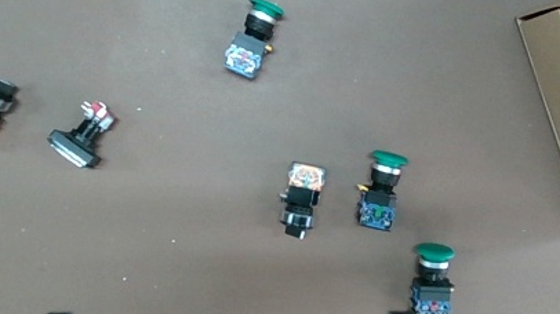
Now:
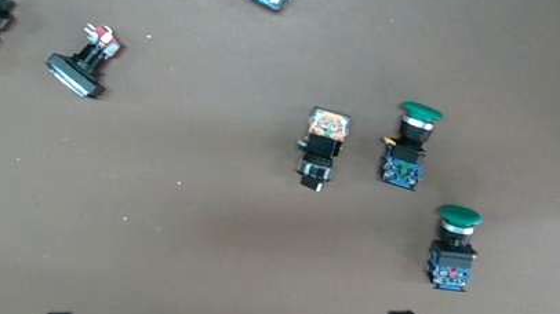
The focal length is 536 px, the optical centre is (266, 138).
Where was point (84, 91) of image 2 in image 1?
[83, 162]
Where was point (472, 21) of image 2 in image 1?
[426, 75]
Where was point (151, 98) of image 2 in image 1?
[143, 164]
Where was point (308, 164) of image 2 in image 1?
[290, 214]
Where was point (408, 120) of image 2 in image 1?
[378, 167]
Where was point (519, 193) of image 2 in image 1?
[487, 227]
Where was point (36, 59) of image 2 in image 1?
[38, 136]
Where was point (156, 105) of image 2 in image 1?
[149, 170]
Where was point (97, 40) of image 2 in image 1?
[93, 116]
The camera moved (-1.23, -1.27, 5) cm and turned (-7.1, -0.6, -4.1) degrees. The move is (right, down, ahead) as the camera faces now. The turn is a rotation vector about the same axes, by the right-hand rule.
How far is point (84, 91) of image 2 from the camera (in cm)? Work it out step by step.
In image 1: (83, 162)
Lens distortion: small
Without the rotation = (83, 162) rotated by (7.1, 0.6, 4.1) degrees = (90, 83)
Parallax in y = 83 - 91 = -8 px, too small to triangulate
Depth by eye ≈ 48.8 cm
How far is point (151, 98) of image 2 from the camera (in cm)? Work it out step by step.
In image 1: (143, 164)
Lens distortion: small
Without the rotation = (143, 164) rotated by (7.1, 0.6, 4.1) degrees = (149, 89)
Parallax in y = 89 - 98 = -9 px, too small to triangulate
Depth by eye ≈ 51.5 cm
